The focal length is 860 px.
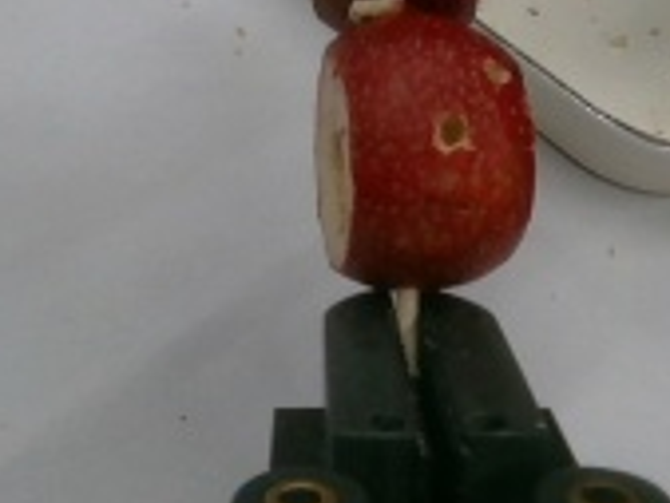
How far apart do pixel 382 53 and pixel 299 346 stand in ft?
0.227

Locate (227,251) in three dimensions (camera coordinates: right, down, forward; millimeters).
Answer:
(-19, 0, 153)

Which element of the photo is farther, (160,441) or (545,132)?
(545,132)

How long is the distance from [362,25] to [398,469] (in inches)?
1.76

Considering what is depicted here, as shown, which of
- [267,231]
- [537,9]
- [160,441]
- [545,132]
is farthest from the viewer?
[537,9]

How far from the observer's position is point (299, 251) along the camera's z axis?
15.5cm

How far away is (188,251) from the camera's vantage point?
15.1 centimetres

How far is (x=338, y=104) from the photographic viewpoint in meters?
0.086

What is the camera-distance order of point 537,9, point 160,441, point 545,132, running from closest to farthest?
point 160,441 < point 545,132 < point 537,9

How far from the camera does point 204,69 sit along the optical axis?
0.179 m

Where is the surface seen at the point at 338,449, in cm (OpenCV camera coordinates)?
(0.0, 1.8, 7.5)

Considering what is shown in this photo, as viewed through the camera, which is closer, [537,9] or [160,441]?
[160,441]

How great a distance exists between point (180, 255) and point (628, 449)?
0.082m

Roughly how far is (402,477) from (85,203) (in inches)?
3.88

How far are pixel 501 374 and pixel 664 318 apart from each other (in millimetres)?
85

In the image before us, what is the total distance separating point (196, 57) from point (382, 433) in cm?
12.4

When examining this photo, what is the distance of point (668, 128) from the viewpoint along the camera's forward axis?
18.3cm

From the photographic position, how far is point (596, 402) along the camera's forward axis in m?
0.144

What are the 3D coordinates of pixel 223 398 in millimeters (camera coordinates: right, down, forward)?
(-18, 23, 135)

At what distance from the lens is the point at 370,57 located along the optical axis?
0.276 ft

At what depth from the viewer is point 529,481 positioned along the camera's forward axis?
74 millimetres

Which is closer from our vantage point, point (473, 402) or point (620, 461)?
point (473, 402)

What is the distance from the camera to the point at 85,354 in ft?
0.448
